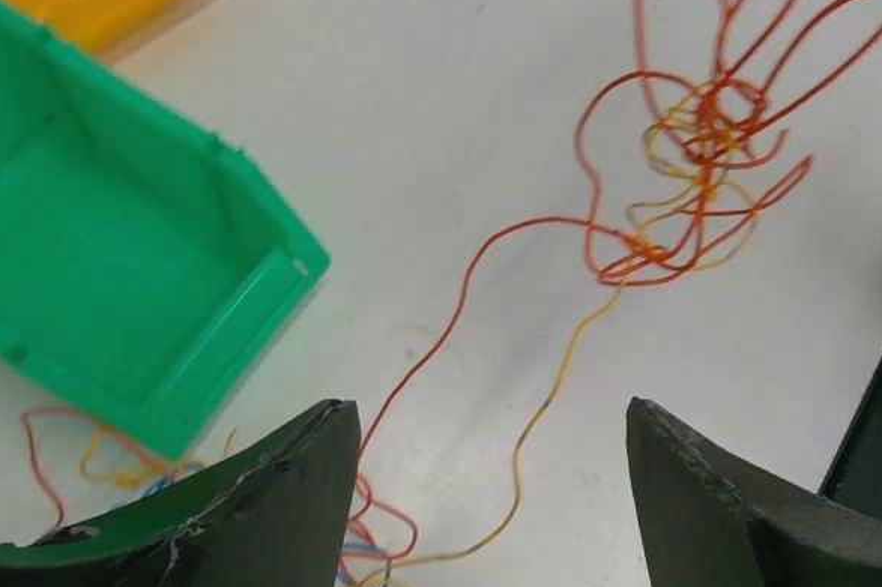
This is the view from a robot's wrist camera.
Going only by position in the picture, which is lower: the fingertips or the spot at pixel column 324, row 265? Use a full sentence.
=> In the picture, the fingertips appear lower than the spot at pixel column 324, row 265.
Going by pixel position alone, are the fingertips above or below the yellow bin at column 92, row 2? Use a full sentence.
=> In the picture, the fingertips are below the yellow bin at column 92, row 2.
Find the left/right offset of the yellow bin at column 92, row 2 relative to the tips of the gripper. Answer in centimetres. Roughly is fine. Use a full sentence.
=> To line the gripper up with the yellow bin at column 92, row 2, it needs to move 20 cm to the left.
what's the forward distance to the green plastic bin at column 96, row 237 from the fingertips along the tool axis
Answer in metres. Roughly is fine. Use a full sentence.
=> Measured along the approach axis, the fingertips are short of the green plastic bin at column 96, row 237 by 0.17 m.
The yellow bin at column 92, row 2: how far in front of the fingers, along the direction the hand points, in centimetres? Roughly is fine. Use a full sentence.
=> The gripper's remaining advance to be level with the yellow bin at column 92, row 2 is 26 cm.
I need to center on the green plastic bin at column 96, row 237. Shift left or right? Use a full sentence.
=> With respect to the fingers, the green plastic bin at column 96, row 237 is located on the left.
